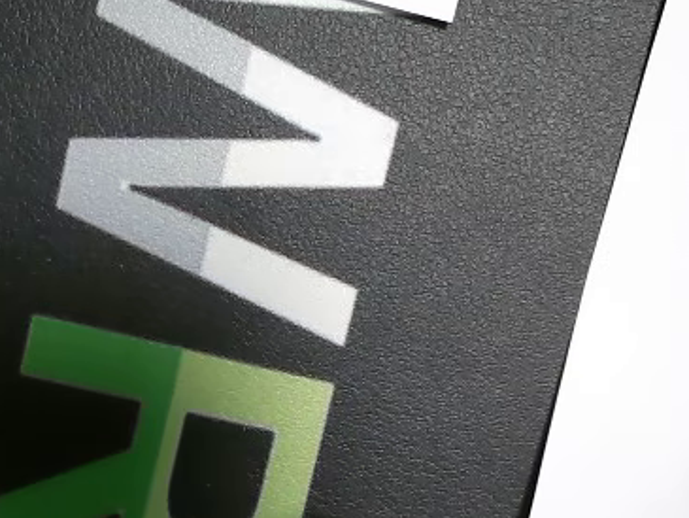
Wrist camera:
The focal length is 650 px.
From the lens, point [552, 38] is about 10.6 centimeters away.
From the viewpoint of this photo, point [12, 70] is 10.1 centimeters away.
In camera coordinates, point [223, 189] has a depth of 10.4 centimeters.
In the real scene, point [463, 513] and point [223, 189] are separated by 6.7 centimeters, point to point.
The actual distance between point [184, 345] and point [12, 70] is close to 4.8 centimeters.
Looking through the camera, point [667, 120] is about 10.7 centimeters away.
